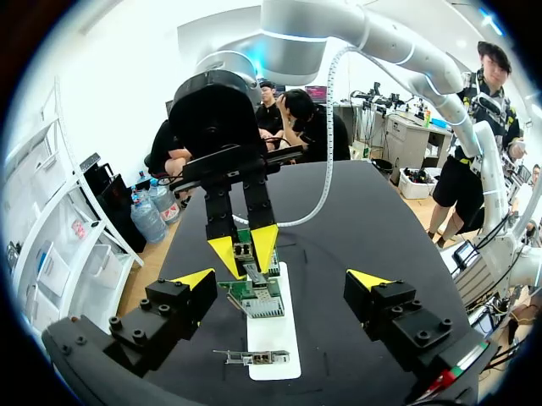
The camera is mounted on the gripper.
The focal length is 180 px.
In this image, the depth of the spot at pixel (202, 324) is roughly 10.0 in.
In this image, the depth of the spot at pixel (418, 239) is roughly 13.5 in.
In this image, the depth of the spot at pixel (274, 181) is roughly 23.2 in.
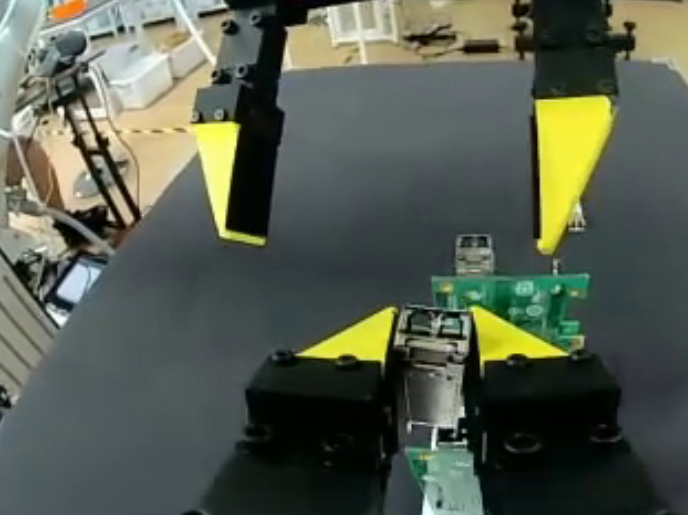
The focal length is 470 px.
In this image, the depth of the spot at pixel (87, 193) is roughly 84.0 in.
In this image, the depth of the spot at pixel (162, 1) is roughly 158.9 in.
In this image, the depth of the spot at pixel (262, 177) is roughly 6.0 in.
